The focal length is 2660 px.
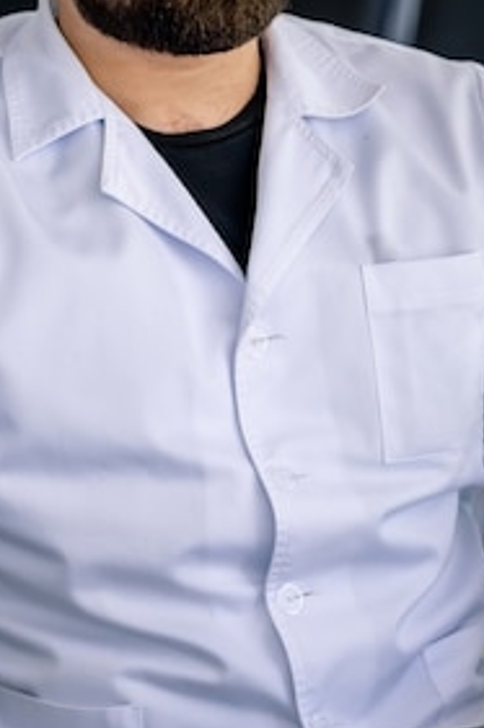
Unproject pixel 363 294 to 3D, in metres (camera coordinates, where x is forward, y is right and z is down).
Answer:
(1.85, 0.08, -0.05)

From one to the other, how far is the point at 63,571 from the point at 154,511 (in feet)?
0.24

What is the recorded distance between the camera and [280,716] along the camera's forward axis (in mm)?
1803

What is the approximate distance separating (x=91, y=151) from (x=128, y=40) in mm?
89

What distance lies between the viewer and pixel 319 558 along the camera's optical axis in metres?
1.81

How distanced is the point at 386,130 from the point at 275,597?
0.36 meters

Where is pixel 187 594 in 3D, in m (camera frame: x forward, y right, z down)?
(1.80, -0.04, 0.15)

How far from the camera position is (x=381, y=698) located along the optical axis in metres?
1.82

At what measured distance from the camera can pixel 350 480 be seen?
182cm

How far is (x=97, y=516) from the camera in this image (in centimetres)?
179

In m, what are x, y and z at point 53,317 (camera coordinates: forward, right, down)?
(1.80, -0.13, -0.03)

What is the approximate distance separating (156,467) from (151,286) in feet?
0.41

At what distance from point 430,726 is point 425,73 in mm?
493

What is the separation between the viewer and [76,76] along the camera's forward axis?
6.15 ft

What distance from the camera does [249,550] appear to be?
1.80 metres

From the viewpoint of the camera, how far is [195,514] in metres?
1.79

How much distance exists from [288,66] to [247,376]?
267 millimetres

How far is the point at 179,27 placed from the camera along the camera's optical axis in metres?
1.85
